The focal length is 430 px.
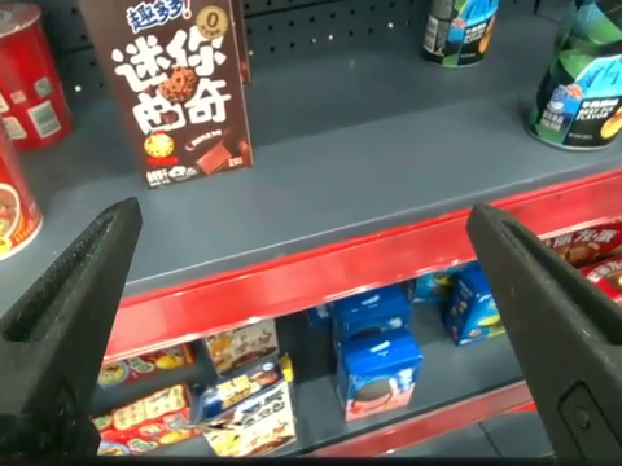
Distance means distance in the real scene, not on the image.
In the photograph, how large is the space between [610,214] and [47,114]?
486mm

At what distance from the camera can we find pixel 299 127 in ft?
1.241

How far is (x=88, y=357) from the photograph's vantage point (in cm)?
8.7

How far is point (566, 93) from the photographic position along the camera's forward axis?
1.096ft

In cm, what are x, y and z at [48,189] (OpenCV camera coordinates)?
(-21.0, -3.5, 32.1)

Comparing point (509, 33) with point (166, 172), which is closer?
point (166, 172)

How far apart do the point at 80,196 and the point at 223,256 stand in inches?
5.69

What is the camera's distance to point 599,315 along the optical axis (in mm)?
91

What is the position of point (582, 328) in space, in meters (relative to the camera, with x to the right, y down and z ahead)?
(0.052, 0.018, 0.087)

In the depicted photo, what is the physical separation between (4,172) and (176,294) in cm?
13.5

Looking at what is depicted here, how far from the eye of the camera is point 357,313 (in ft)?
1.910

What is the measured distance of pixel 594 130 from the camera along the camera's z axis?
340 mm

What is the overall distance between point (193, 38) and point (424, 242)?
20.7 cm

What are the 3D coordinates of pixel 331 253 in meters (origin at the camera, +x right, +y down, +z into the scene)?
(0.012, 0.013, 0.280)

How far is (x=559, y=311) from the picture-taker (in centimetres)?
9.2

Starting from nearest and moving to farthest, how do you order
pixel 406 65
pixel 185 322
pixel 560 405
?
pixel 560 405, pixel 185 322, pixel 406 65

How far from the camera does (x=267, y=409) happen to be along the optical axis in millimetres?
513

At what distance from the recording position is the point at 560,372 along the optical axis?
0.298 feet

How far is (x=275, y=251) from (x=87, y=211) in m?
0.150

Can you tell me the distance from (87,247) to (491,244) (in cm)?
10.4

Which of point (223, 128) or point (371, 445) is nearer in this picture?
point (223, 128)

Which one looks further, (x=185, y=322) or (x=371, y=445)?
(x=371, y=445)

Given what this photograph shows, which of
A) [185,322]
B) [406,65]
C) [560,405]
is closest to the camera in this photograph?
[560,405]
